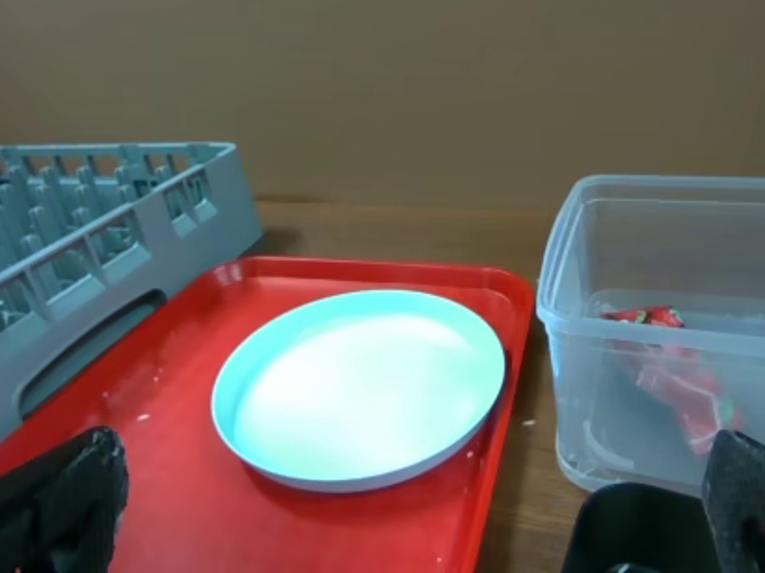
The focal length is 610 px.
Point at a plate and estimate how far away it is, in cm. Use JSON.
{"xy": [356, 387], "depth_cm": 39.5}
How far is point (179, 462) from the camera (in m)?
0.35
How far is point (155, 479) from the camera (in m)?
0.34
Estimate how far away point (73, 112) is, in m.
0.80
